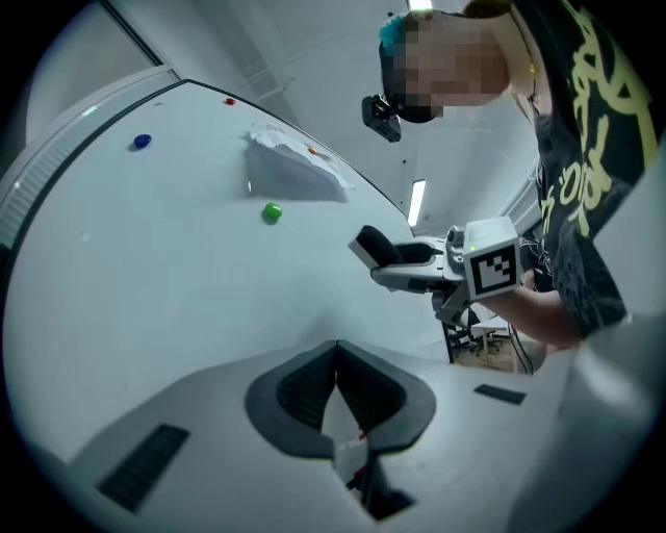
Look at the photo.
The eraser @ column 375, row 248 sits 22.2 cm from the camera.
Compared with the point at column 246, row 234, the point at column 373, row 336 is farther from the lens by 9.3 cm.
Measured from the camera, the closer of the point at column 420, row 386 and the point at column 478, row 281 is the point at column 420, row 386.
